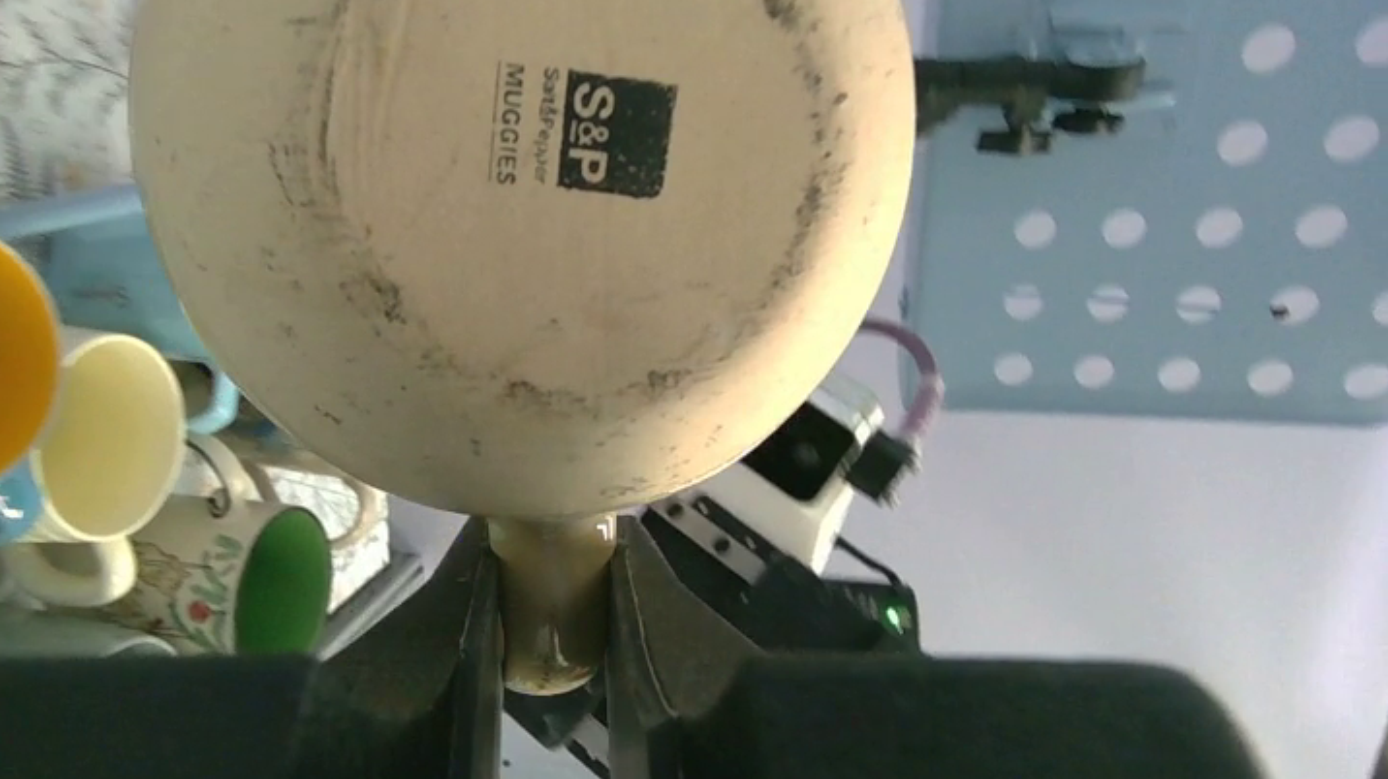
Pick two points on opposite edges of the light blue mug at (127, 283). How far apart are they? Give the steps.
True size ≈ 12.2 cm
Opposite edges: (47, 198), (240, 402)
Size in pixels = √((240 − 47)² + (402 − 198)²) = 281 px
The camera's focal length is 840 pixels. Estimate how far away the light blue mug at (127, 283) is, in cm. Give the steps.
Distance = focal length × true size / size in pixels = 840 × 12.2 / 281 = 36.5 cm
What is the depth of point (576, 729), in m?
0.277
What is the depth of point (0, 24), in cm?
38.7
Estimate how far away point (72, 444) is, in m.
0.391
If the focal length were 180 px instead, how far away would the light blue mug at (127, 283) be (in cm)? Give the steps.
Distance = focal length × true size / size in pixels = 180 × 12.2 / 281 = 7.8 cm
